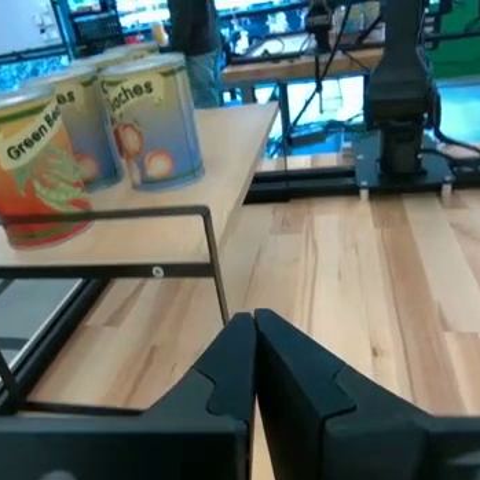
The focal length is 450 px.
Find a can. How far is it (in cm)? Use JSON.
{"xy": [145, 84], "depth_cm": 33.3}
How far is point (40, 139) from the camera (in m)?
0.289
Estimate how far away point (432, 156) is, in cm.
65.3
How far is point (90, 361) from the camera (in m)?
0.429
